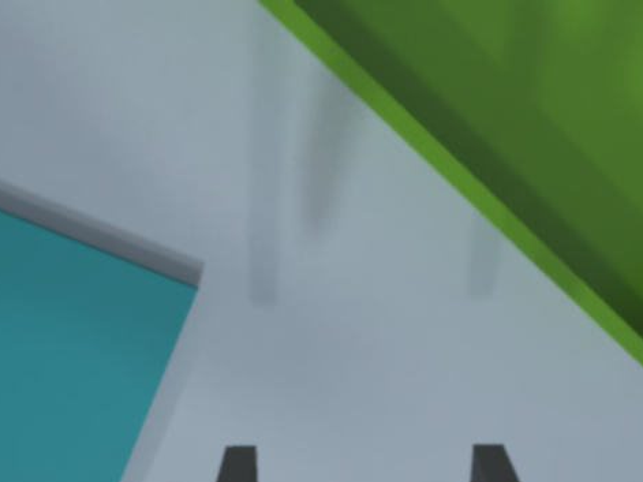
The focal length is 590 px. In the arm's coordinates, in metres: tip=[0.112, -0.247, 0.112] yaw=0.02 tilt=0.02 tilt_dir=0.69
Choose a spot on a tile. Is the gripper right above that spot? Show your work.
Tile: at (23, 350)
Going straight down, the gripper lands at: (356, 404)
Offset right in the image ~ -0.084 m
Offset up in the image ~ 0.019 m
Image right, in the arm's axes = (cos(yaw), sin(yaw)) = (cos(0.02), sin(0.02)) = (1.000, 0.020)
Image up, in the arm's axes = (-sin(yaw), cos(yaw)) = (-0.020, 1.000)
Move = offset right * image right + offset up * image up = -0.084 * (1.000, 0.020) + 0.019 * (-0.020, 1.000) = (-0.084, 0.017) m
New position = tip + move = (0.112, -0.247) + (-0.084, 0.017) = (0.028, -0.230) m
Length of the move = sqrt((-0.084)**2 + 0.017**2) = 0.086 m
Lined up (within 0.02 m)? 0.086 >= 0.02, so no
